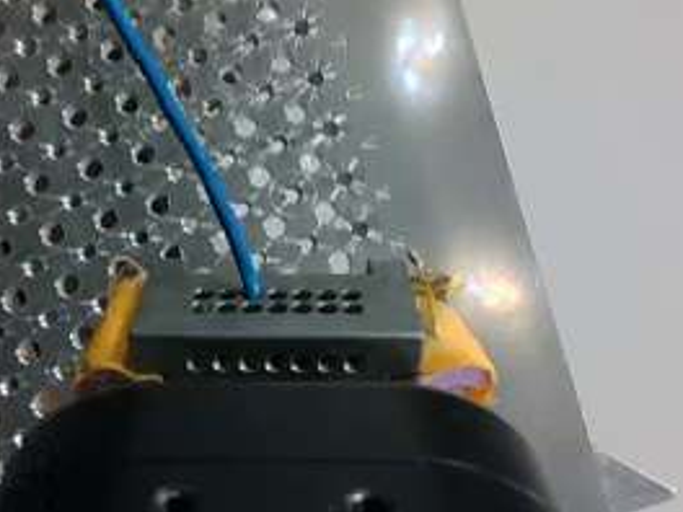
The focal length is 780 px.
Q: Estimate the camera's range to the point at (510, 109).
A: Somewhere near 0.324m.
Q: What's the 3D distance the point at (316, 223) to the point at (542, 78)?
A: That's roughly 0.110m.
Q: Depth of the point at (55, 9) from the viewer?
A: 0.290m from the camera.
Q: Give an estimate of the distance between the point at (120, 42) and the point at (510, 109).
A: The distance is about 0.157m.
